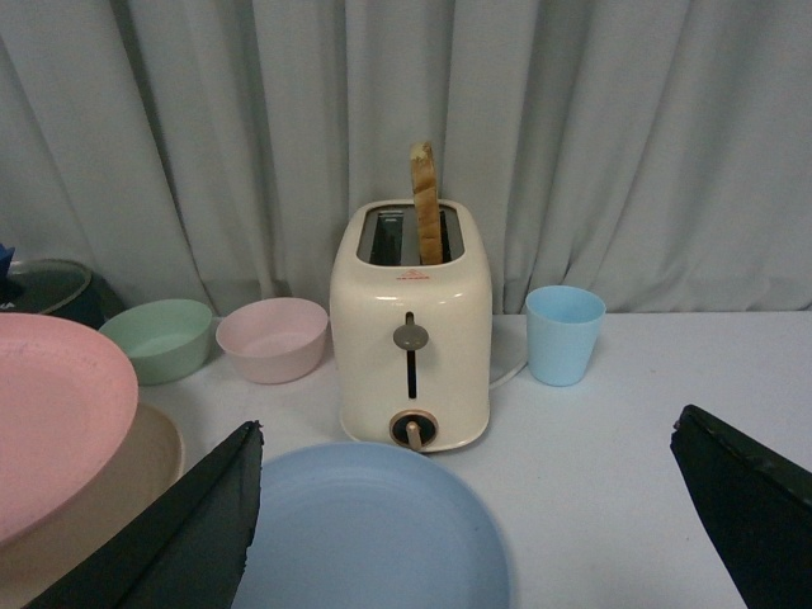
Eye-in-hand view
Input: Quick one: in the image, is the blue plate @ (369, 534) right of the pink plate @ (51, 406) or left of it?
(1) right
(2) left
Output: (1)
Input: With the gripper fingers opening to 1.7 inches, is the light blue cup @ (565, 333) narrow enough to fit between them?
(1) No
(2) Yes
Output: (1)
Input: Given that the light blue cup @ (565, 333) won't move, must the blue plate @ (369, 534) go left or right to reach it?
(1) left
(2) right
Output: (2)
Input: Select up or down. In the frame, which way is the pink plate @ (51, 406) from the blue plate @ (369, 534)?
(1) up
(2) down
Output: (1)
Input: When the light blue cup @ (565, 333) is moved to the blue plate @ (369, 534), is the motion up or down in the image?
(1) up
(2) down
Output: (2)
